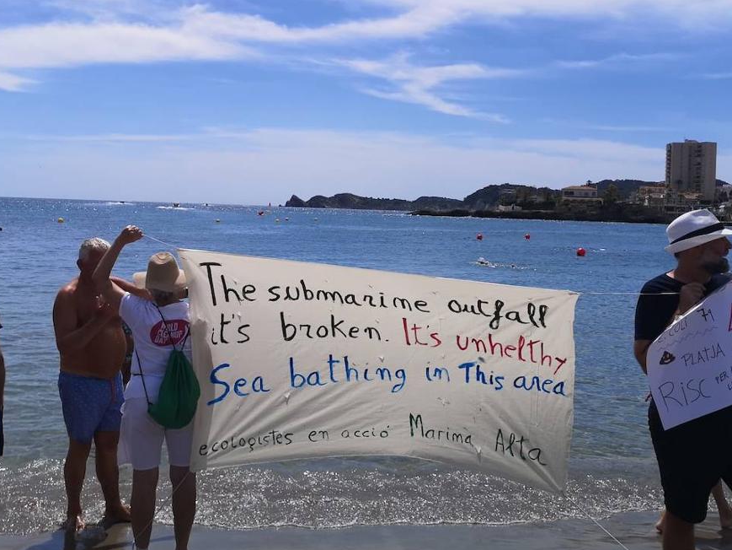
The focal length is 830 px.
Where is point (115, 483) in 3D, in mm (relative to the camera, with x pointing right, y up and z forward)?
(-1703, -1422, 5713)

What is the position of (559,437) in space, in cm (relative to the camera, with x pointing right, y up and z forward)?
(113, -95, 480)

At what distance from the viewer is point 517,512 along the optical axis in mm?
6275

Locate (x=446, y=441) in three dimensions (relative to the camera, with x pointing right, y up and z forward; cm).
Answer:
(47, -96, 478)

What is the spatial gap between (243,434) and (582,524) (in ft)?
9.27

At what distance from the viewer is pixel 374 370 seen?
15.8ft

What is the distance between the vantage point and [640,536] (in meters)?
5.85

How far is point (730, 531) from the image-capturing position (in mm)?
5821

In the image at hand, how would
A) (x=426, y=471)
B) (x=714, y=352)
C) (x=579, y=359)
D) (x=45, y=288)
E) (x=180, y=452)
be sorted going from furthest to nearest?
(x=45, y=288), (x=579, y=359), (x=426, y=471), (x=180, y=452), (x=714, y=352)

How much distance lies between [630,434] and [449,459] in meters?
4.85

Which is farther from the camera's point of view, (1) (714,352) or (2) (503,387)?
(2) (503,387)

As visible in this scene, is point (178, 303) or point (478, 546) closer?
point (178, 303)

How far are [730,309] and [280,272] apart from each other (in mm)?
2425

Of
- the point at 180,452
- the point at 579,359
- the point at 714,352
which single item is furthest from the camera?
the point at 579,359

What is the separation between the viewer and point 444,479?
7.02 m

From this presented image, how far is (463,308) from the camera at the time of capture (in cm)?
489

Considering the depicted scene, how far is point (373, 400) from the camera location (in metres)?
4.79

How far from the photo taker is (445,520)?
6057 mm

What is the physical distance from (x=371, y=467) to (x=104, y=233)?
6940cm

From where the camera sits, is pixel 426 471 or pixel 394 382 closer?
pixel 394 382

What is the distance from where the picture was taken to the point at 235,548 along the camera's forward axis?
17.5 feet

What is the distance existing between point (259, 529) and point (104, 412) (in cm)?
133

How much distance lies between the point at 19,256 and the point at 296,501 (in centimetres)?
3411
